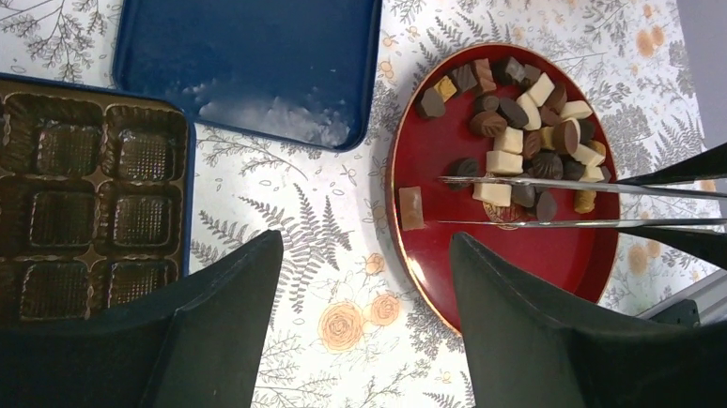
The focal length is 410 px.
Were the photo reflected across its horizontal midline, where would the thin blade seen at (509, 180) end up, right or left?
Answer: right
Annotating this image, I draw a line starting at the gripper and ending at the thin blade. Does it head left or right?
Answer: right
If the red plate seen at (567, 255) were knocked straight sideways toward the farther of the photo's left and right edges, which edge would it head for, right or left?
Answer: left
